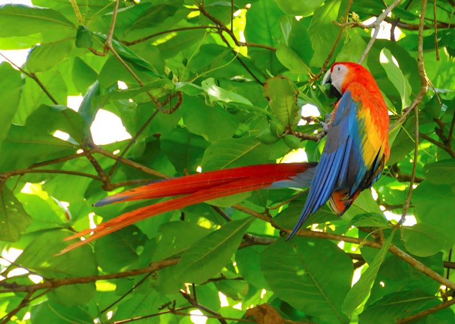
The depth of the parrot @ (x=323, y=177) is 1.57 metres.
